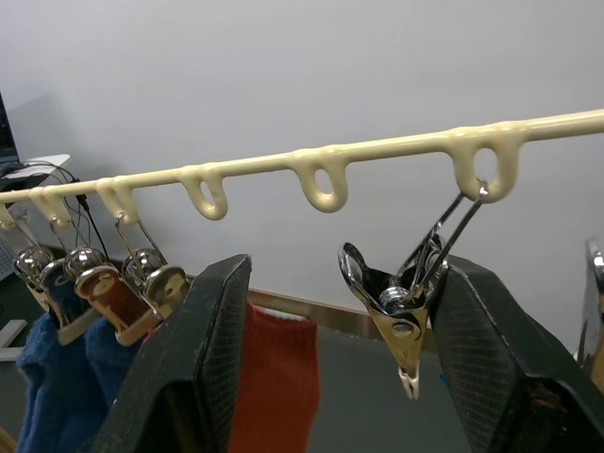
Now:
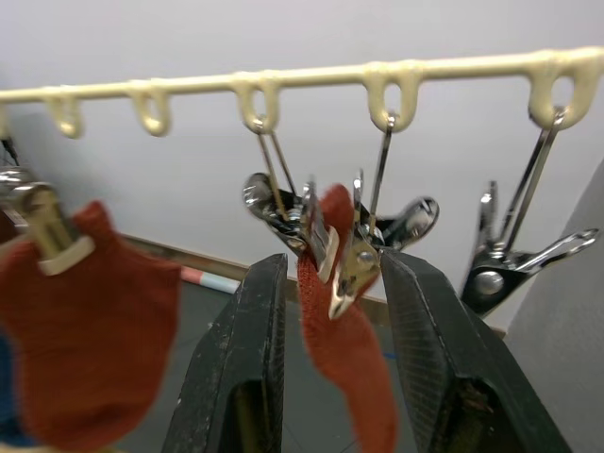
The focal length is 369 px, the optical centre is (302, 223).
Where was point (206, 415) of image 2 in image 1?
on the gripper
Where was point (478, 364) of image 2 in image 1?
on the gripper
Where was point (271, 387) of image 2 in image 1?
on the gripper
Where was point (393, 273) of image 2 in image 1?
on the gripper
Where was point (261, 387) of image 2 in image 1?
on the gripper
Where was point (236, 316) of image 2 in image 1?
on the gripper
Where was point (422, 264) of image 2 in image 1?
on the gripper
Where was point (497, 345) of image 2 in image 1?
on the gripper
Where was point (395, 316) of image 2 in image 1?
on the gripper
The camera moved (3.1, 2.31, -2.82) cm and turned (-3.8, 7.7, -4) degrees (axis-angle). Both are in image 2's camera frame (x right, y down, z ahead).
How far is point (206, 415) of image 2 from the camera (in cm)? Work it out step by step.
Match in image 1: it moves with the camera, so can't triangulate
Depth by eye ≈ 5.6 cm
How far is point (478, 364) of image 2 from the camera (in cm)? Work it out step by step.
Match in image 1: it moves with the camera, so can't triangulate
Depth by eye ≈ 6.2 cm
